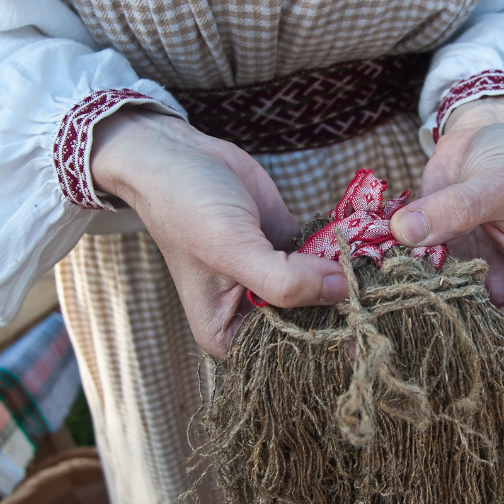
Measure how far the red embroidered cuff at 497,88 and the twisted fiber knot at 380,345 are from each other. Looks like 20.4 cm.
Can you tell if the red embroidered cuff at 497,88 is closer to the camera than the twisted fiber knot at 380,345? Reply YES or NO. NO.
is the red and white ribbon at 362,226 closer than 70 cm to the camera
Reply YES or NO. YES.
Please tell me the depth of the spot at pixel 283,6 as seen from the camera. Estimated at 41.8 cm.
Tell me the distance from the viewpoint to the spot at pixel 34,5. 40.0 cm from the camera.
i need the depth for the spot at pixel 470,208 Somewhere near 38.9 cm.
